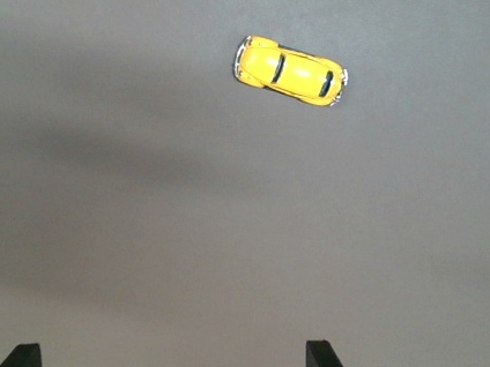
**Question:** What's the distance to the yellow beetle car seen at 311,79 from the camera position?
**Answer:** around 422 millimeters

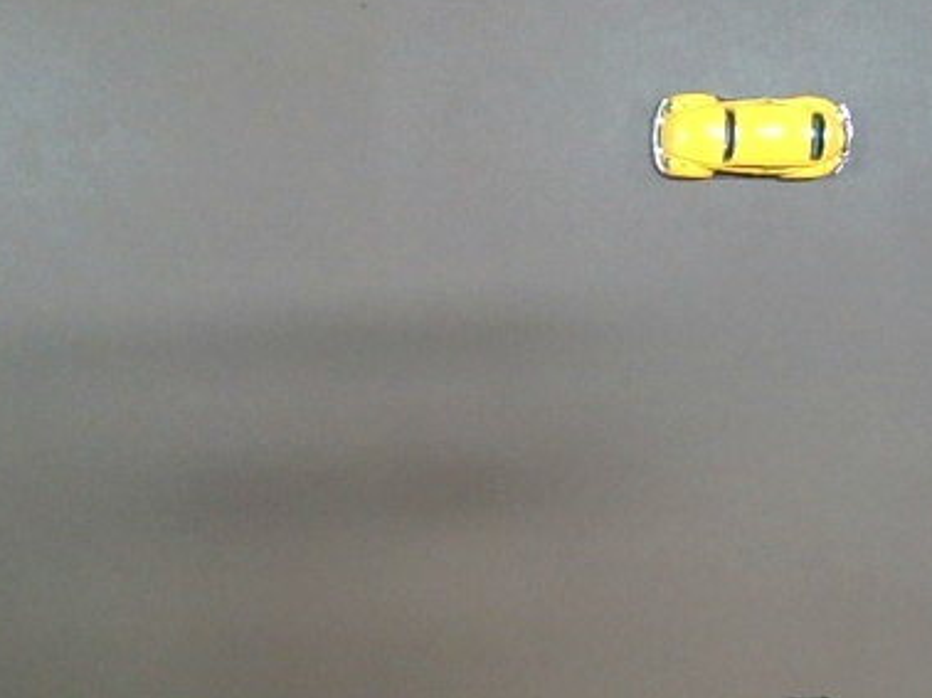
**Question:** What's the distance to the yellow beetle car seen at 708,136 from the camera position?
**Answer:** around 527 millimeters

